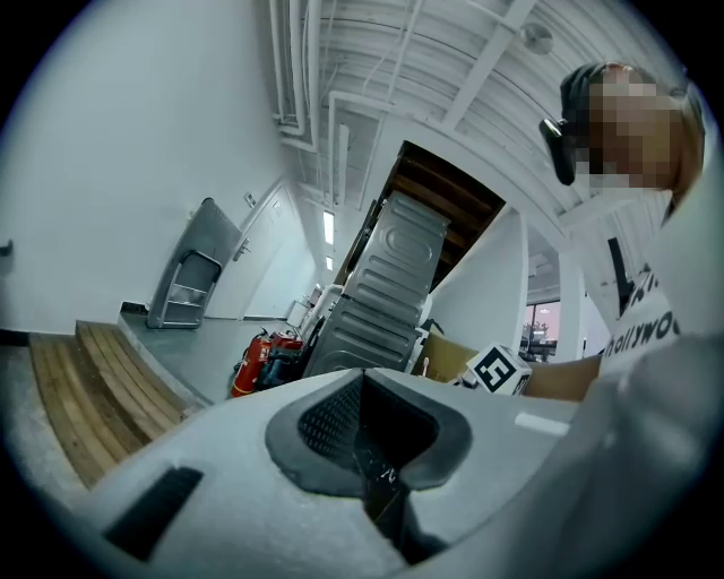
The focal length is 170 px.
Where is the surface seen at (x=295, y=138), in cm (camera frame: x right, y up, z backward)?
(-77.2, 170.0, -153.2)

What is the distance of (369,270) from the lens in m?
0.968

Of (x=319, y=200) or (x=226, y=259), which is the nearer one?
(x=226, y=259)

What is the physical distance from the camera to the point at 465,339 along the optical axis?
61.03 inches

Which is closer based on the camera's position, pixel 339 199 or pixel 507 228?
pixel 507 228

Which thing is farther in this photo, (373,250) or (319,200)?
(319,200)

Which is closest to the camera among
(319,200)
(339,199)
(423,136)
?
(423,136)

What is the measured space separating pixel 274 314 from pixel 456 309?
387.5 cm

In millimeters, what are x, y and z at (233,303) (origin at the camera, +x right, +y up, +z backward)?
(-1915, -268, -2176)

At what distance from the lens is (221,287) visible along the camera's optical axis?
1.797 m

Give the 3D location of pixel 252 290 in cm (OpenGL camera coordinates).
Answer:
(-184.9, -7.5, -258.7)

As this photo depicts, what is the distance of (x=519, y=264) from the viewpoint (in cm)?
122.7

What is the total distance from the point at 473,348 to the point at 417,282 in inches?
39.77

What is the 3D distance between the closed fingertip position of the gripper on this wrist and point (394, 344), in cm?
86.7

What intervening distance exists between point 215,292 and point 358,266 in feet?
6.370

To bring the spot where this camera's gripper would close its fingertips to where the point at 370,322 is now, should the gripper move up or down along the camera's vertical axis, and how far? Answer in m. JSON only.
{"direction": "down", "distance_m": 0.150}

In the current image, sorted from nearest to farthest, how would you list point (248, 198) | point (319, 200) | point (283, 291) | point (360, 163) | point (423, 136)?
point (423, 136) < point (248, 198) < point (360, 163) < point (319, 200) < point (283, 291)

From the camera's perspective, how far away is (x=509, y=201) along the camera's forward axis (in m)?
1.311

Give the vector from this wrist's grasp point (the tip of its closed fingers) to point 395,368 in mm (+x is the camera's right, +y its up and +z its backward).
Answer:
(173, -408, -779)

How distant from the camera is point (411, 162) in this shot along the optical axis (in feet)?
4.949

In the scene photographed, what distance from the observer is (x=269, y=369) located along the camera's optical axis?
3.967ft

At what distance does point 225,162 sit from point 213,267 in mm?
988

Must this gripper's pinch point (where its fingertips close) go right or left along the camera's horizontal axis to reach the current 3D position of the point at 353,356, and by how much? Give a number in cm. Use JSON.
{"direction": "left", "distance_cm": 5.8}

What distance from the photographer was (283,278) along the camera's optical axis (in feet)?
11.889

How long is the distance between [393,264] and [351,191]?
1986 mm

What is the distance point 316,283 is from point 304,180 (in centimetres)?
280.2

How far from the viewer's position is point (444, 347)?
0.958 metres
